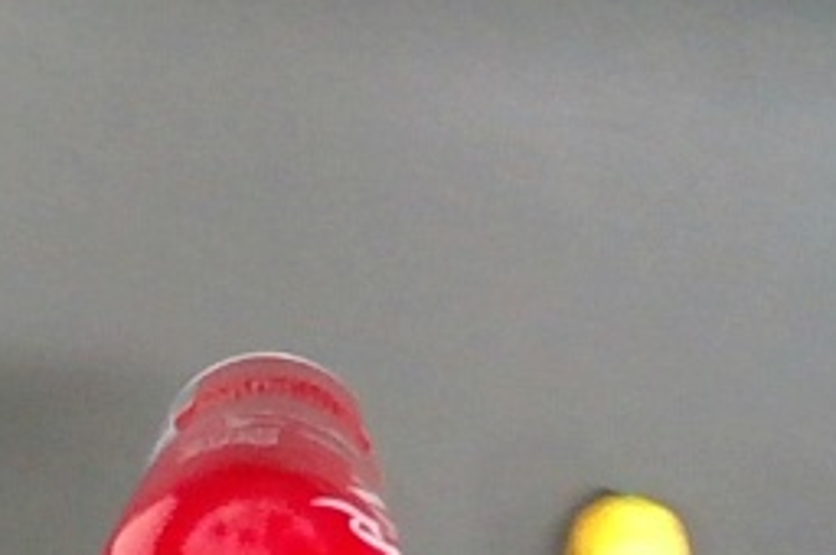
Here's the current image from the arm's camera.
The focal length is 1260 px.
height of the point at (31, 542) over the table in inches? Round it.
It's 0 inches up.
